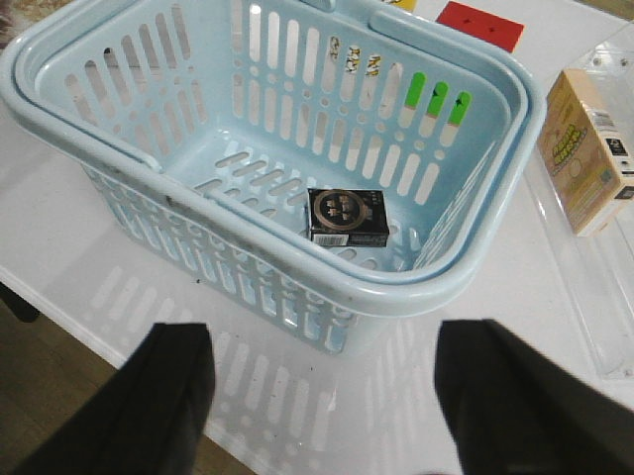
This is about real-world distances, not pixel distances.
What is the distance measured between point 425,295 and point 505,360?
0.14 metres

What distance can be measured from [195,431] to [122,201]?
0.964 feet

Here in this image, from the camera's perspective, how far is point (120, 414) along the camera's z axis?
3.17 inches

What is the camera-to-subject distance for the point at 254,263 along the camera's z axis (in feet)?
1.02

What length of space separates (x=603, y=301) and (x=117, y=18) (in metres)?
0.47

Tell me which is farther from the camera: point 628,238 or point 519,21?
point 519,21

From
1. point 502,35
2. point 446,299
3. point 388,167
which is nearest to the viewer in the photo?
point 446,299

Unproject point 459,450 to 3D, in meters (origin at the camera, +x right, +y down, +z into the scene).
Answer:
(0.029, 0.044, 0.097)

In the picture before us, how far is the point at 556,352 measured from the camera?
420 millimetres

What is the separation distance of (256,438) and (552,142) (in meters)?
0.41

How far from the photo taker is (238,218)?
9.82 inches

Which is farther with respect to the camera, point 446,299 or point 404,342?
point 404,342

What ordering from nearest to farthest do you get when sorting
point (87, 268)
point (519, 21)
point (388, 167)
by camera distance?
point (87, 268), point (388, 167), point (519, 21)

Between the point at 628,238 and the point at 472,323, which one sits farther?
the point at 628,238

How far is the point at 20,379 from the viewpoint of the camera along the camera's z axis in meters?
1.15

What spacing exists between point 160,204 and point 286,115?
240mm

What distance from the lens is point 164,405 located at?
8.3cm

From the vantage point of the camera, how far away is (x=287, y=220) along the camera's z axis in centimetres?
46.7

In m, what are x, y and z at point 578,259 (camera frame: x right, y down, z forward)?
(0.256, 0.033, 0.477)

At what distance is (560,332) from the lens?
43.1 centimetres

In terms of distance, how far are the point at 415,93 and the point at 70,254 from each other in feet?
1.09

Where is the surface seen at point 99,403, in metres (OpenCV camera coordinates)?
(-0.036, 0.030, 0.083)

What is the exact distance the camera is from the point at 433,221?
0.45 metres
